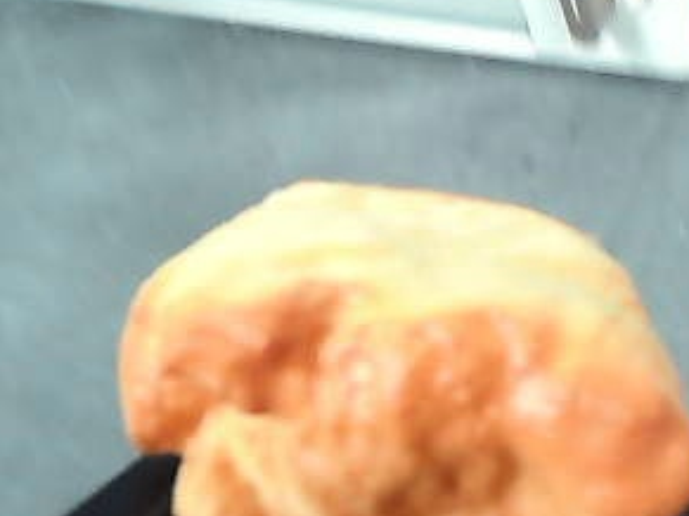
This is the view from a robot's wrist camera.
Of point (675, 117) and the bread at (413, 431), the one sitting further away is point (675, 117).
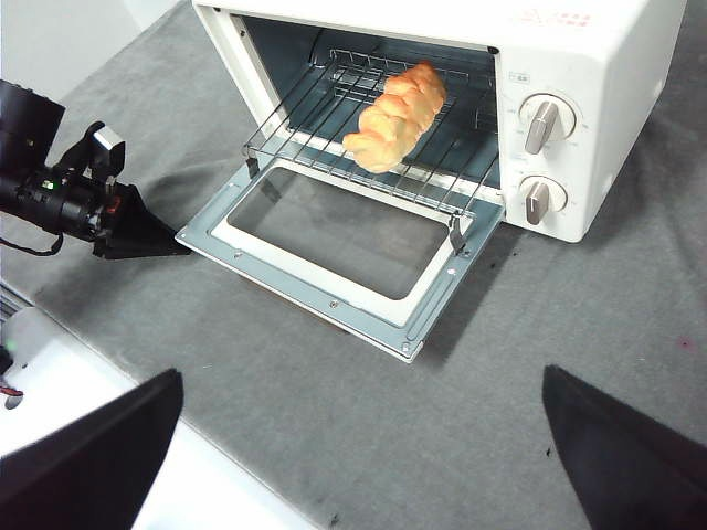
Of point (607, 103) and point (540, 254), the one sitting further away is point (540, 254).
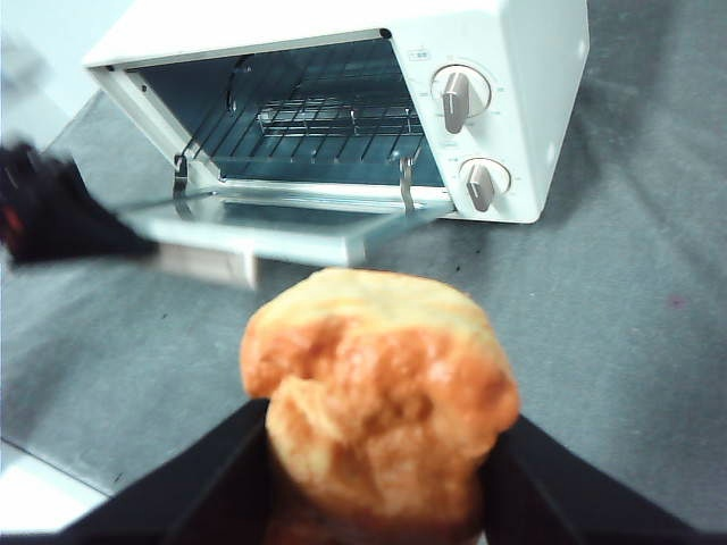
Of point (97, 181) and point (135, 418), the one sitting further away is point (97, 181).
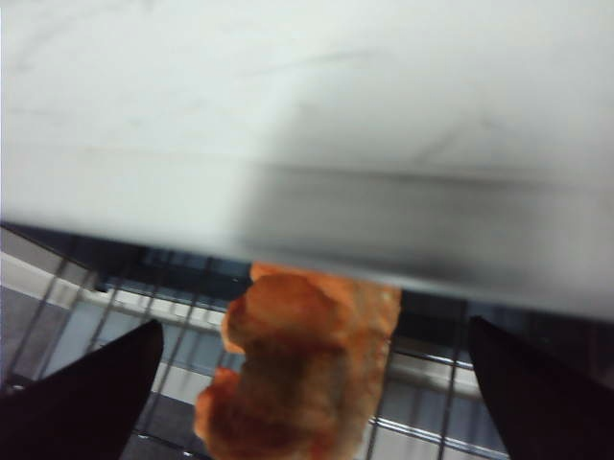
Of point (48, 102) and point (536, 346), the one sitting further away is point (536, 346).
